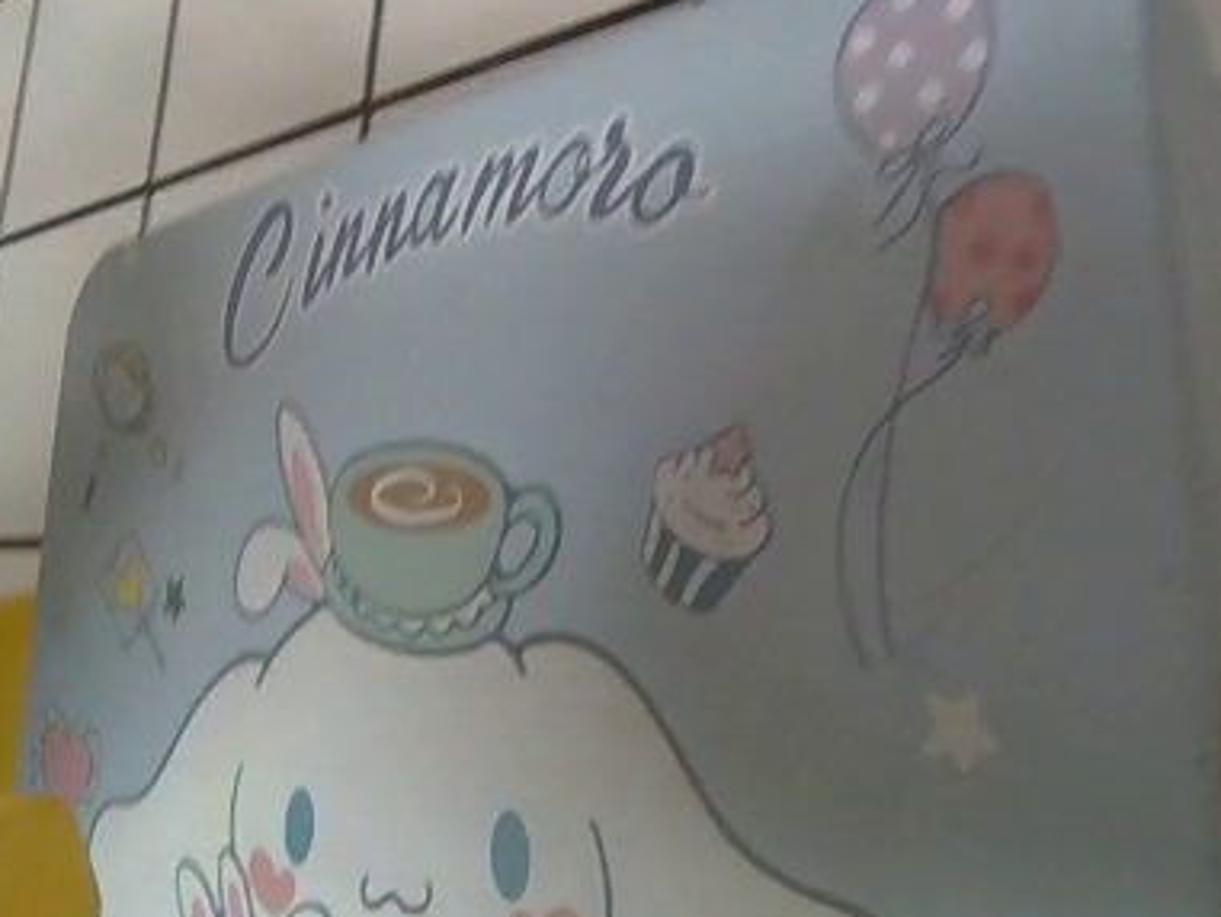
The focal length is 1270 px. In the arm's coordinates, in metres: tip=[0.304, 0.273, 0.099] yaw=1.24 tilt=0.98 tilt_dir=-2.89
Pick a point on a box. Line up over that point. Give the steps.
Box: at (716, 569)
Where the gripper would land: (803, 848)
Gap right in the image ≈ -0.007 m
Gap up in the image ≈ 0.024 m
Image right, in the arm's axes = (cos(yaw), sin(yaw)) = (cos(1.24), sin(1.24)) = (0.325, 0.946)
Image up, in the arm's axes = (-sin(yaw), cos(yaw)) = (-0.946, 0.325)
Move = gap right × image right + gap up × image up = -0.007 × (0.325, 0.946) + 0.024 × (-0.946, 0.325) = (-0.025, 0.001) m
New position = tip + move = (0.304, 0.273) + (-0.025, 0.001) = (0.279, 0.274) m
Length of the move = √((-0.025)² + 0.001²) = 0.025 m
Already lined up (within 0.02 m)? 0.025 ≥ 0.02, so no
